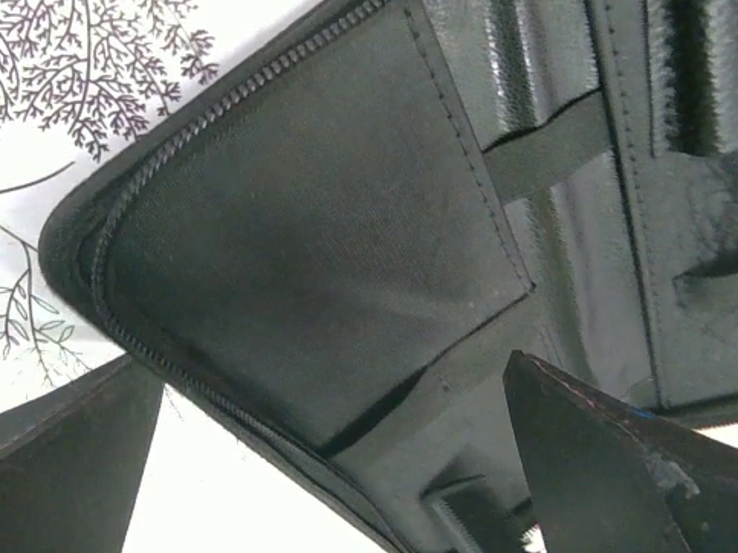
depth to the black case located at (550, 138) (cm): 13.9
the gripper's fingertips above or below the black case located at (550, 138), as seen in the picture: below
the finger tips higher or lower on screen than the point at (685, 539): higher
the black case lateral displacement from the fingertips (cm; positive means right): 5.0
